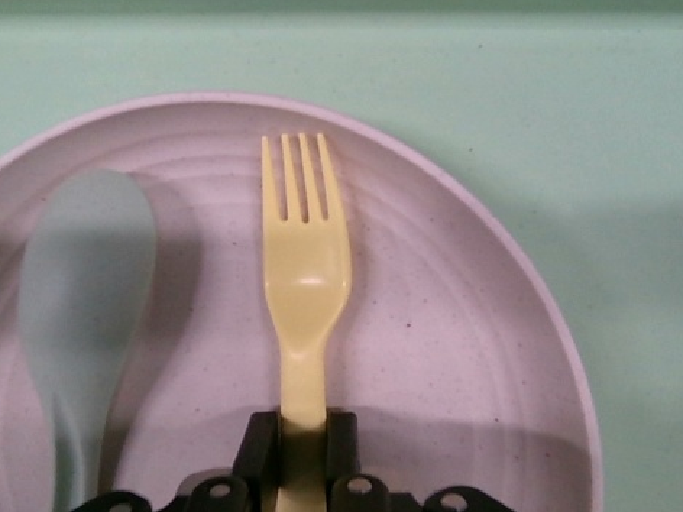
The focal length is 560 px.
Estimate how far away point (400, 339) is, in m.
0.162
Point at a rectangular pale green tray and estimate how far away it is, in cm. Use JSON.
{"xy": [628, 120], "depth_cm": 15.9}
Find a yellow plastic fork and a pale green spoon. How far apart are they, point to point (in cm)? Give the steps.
Yellow plastic fork: pixel (303, 261), depth: about 15.1 cm
Pale green spoon: pixel (84, 297), depth: about 14.7 cm
Difference in the image plane: about 5.8 cm
Depth difference = 15.1 - 14.7 = 0.4 cm
Distance = sqrt(difference in the image plane^2 + depth difference^2) = sqrt(5.8^2 + 0.4^2) = 5.8 cm
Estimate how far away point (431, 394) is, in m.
0.161
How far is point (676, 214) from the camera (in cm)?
15.8
